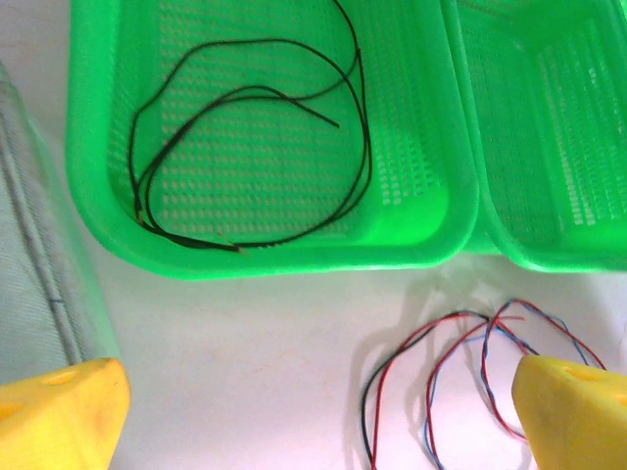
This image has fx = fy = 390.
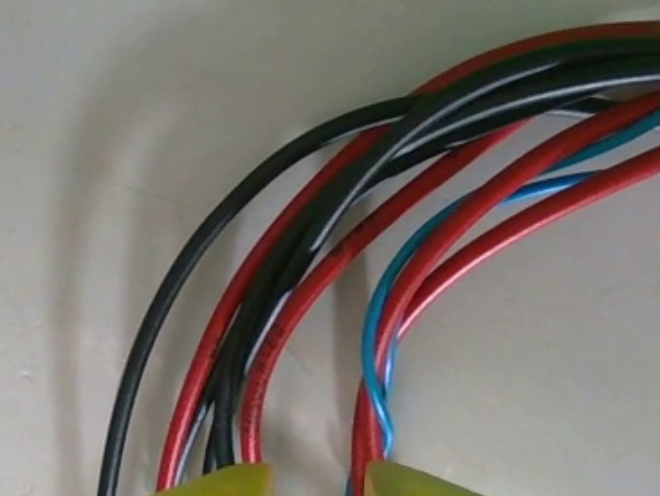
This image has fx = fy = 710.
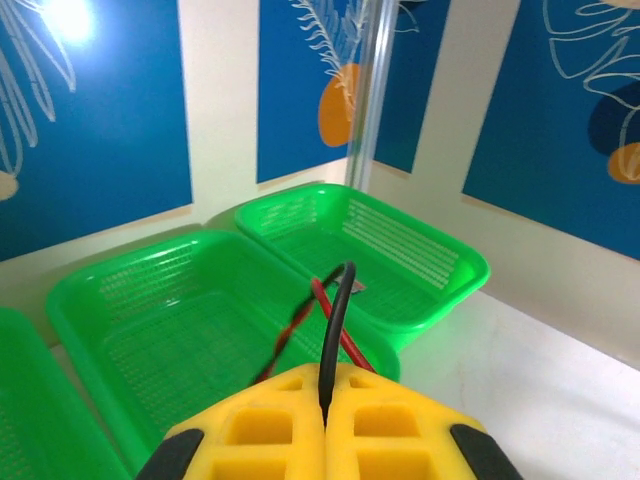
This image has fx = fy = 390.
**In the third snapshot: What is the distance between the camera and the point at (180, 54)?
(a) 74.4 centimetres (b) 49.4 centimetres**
b

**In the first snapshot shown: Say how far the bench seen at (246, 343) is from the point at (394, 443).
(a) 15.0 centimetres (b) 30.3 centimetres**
a

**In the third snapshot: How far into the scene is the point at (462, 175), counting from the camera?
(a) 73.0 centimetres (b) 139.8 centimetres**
a

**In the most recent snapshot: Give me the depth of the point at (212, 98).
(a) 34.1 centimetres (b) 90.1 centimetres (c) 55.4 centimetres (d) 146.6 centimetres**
c

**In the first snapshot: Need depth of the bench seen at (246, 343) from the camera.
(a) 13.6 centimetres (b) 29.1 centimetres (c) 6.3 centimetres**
b

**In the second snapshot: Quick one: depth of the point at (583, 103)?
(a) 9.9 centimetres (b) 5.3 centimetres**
a

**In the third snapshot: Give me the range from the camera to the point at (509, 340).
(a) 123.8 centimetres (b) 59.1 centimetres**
b

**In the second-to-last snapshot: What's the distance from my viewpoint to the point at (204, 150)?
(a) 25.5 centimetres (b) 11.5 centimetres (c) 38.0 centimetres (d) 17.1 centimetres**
b

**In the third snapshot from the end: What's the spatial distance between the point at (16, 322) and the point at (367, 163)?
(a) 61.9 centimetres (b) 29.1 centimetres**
b

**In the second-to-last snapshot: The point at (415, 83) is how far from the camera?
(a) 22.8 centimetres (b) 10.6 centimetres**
b

